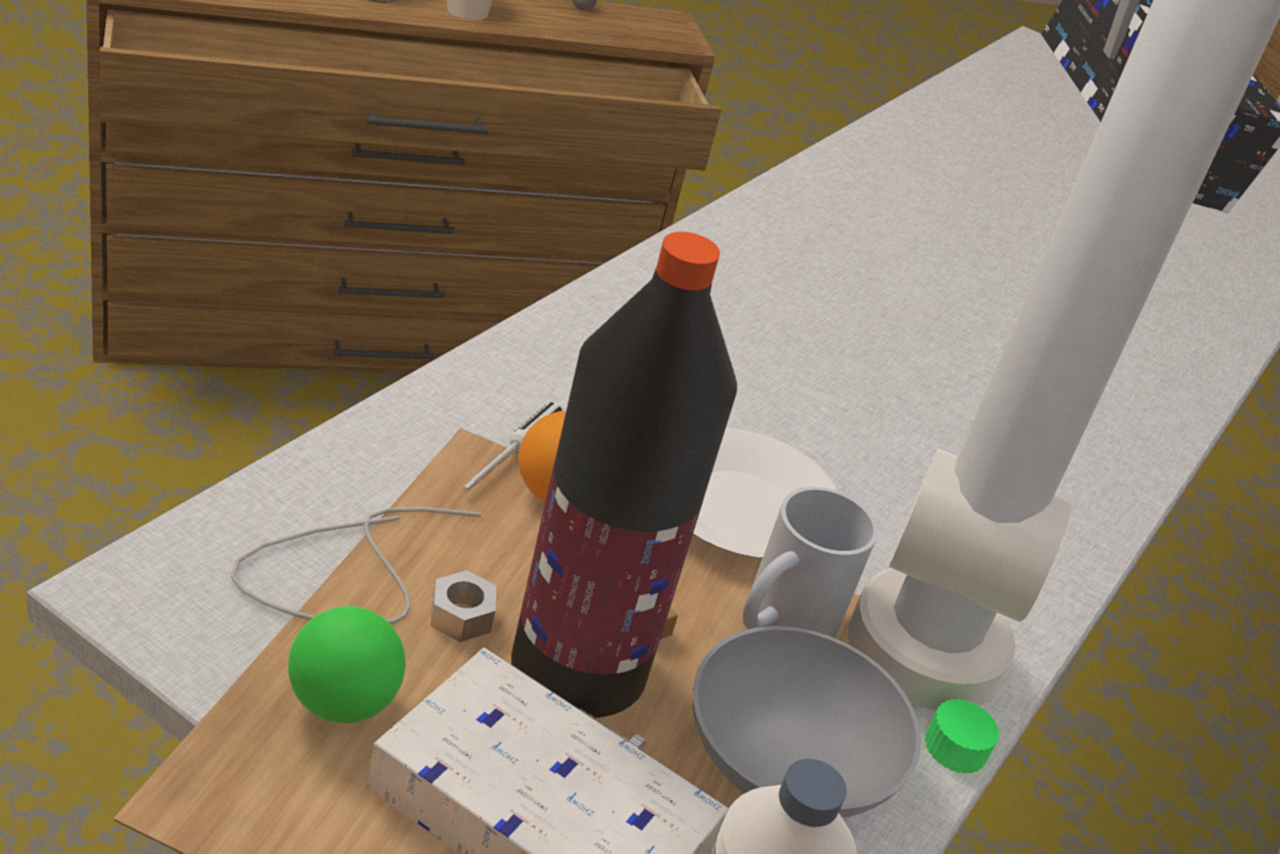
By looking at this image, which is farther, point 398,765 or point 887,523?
point 887,523

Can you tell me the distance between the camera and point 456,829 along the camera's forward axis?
0.795m

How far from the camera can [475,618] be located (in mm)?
920

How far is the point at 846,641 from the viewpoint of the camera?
3.285 ft

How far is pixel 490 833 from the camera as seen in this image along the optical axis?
0.780 m

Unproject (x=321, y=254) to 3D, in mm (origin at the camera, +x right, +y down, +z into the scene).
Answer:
(-496, -269, 2300)

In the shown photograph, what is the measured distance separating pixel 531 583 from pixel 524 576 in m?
0.111

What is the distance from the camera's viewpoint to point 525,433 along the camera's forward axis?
3.544 ft

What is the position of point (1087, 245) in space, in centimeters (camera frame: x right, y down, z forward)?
(25.1, -10.2, 82.7)

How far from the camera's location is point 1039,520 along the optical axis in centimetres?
90.2

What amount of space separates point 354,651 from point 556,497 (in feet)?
0.462

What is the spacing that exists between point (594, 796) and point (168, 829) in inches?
8.90

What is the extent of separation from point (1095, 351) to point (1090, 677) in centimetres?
153.1

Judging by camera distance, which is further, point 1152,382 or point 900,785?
point 1152,382

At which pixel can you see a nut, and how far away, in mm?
(459, 617), 915 mm

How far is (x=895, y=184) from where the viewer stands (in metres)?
1.579

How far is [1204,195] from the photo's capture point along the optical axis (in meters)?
0.994

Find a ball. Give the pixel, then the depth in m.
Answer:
(346, 664), 0.817 m

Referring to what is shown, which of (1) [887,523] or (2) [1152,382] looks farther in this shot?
(2) [1152,382]
